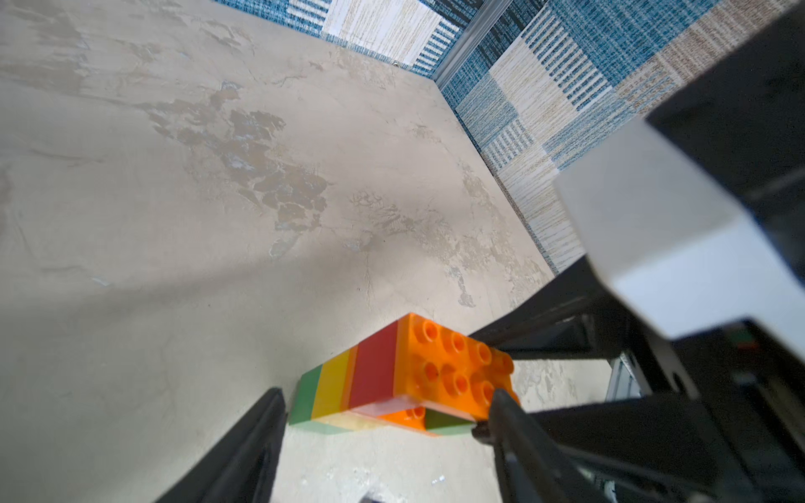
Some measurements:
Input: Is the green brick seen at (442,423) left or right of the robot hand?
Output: Right, I think.
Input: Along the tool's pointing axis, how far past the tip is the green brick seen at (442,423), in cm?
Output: 2.5 cm along the approach axis.
